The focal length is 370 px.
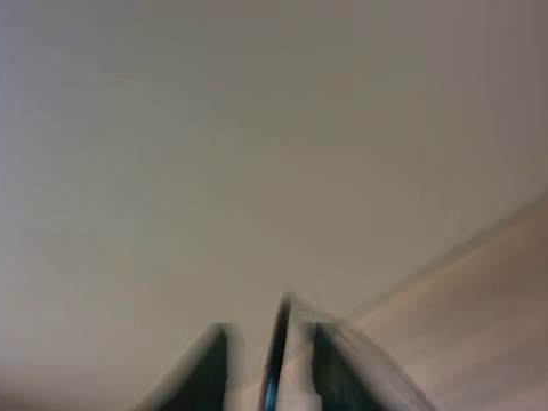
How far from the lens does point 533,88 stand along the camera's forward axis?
491mm

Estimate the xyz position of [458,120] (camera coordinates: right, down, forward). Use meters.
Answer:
(0.257, -0.118, 0.511)

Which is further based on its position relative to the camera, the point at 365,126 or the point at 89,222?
the point at 89,222

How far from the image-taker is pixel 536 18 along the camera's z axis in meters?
0.44

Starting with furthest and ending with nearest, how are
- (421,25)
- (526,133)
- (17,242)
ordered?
(17,242), (526,133), (421,25)

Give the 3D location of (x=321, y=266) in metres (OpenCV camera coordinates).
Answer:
(0.083, 0.107, 0.647)

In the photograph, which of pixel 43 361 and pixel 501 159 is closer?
pixel 501 159

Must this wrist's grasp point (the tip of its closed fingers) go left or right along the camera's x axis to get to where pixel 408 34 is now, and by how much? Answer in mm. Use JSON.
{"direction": "right", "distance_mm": 162}

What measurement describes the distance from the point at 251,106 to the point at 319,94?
0.09 meters

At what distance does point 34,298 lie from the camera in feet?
2.12

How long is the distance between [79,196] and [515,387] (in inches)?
25.68

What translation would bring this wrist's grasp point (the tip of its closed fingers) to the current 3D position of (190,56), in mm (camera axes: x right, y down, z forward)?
(-100, -212, 345)

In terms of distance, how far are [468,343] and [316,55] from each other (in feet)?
1.54

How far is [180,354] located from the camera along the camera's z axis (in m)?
0.75

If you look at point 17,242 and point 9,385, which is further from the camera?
point 9,385

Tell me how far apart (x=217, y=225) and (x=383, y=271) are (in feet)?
1.01

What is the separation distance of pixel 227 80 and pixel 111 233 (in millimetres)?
306

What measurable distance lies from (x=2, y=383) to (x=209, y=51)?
2.662ft

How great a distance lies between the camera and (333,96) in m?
0.48

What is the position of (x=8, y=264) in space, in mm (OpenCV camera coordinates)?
(-434, 96, 603)

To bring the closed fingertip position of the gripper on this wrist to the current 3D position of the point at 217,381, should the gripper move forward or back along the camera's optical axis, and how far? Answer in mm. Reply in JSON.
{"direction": "back", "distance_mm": 28}

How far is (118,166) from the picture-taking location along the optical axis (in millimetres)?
518

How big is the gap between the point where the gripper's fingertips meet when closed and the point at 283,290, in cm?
59.1

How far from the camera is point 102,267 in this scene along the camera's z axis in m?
0.62

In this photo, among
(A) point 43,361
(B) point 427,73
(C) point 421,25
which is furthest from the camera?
(A) point 43,361

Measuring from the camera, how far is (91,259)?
1.991 ft

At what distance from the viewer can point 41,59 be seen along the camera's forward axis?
43.4 centimetres
